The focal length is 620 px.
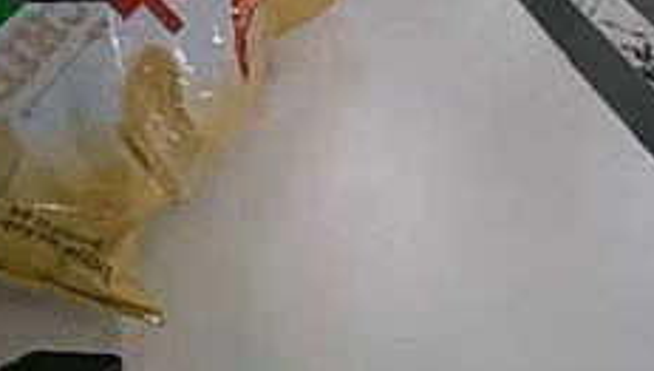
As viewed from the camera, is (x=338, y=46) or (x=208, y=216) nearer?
(x=208, y=216)

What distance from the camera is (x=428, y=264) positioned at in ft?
0.88

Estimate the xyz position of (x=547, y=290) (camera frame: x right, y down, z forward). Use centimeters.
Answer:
(10.0, 4.8, 27.7)

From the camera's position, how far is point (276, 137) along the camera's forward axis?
0.29 meters

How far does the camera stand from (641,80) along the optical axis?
221.2 cm

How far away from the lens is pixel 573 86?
1.362ft

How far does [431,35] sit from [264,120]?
159 millimetres

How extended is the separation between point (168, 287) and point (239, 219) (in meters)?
0.04

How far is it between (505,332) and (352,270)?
0.07 m

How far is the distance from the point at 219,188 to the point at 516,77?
231 millimetres

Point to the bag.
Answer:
[63, 92]

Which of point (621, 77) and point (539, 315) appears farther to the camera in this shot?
point (621, 77)

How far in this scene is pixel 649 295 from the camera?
29.5 centimetres

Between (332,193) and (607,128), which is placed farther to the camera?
(607,128)

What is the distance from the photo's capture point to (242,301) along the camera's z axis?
228 mm

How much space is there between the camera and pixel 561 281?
28.3 cm

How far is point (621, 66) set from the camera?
88.01 inches

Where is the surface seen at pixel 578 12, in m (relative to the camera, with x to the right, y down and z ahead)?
(1.027, -0.705, 2.455)
